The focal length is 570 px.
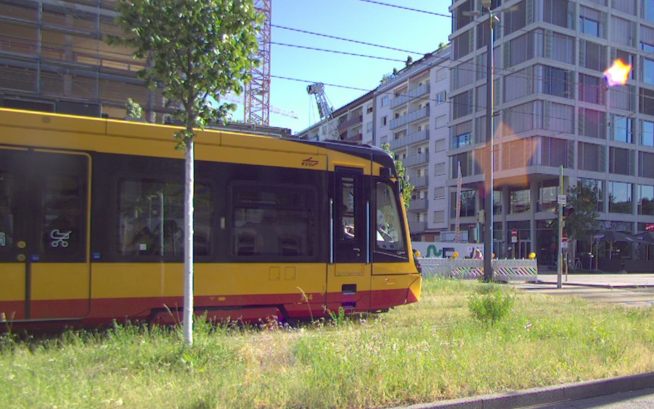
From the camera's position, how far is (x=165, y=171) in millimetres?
9471

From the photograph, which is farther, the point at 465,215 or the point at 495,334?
the point at 465,215

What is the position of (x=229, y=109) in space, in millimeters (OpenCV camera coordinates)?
(-1188, -1134, 7455)

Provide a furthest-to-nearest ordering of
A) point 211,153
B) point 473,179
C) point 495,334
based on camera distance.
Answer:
point 473,179 → point 211,153 → point 495,334

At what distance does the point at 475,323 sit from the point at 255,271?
12.4ft

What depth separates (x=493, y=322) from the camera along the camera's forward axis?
8986mm

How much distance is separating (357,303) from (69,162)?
5256mm

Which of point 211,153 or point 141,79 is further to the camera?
point 211,153

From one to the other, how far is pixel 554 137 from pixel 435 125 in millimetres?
23936

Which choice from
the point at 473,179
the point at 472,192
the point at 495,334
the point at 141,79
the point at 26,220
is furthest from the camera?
the point at 472,192

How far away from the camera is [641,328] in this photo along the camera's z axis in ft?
26.2

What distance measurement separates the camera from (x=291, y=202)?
10108 millimetres

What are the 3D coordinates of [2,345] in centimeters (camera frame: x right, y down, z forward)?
(-432, 185, 833)

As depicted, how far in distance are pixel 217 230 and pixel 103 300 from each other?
1.97 meters

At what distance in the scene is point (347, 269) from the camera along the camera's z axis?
1056cm

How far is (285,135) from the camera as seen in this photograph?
418 inches

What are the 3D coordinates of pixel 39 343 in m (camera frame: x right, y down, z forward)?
(-4.04, 1.92, 8.71)

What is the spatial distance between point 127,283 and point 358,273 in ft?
12.8

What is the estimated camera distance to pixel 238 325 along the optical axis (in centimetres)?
1026

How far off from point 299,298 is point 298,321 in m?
0.70

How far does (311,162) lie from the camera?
10.4 metres

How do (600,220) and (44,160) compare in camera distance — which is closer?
(44,160)

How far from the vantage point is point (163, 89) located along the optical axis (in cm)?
702
